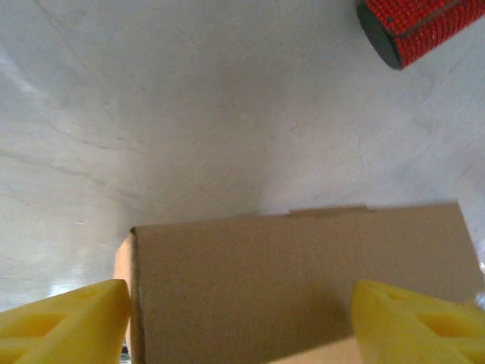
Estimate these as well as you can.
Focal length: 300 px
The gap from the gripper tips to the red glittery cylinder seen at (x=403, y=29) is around 122 millimeters.
